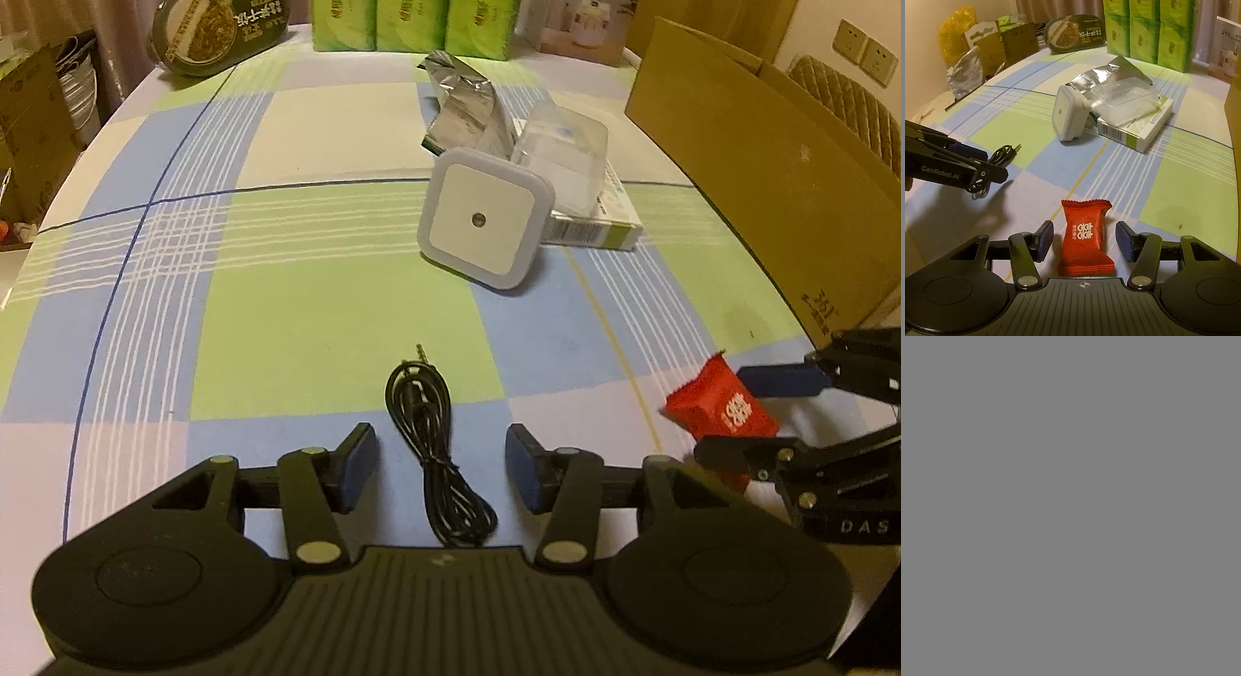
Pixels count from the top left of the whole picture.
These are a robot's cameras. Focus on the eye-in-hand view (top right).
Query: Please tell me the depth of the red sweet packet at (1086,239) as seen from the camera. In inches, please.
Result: around 5.1 in
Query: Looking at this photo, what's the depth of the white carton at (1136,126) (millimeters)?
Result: around 234 mm
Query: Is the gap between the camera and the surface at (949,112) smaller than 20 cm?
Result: no
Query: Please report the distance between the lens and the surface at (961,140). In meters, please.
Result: around 0.307 m
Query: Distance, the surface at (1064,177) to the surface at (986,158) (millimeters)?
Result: around 114 mm
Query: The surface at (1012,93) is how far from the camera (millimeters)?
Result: around 397 mm
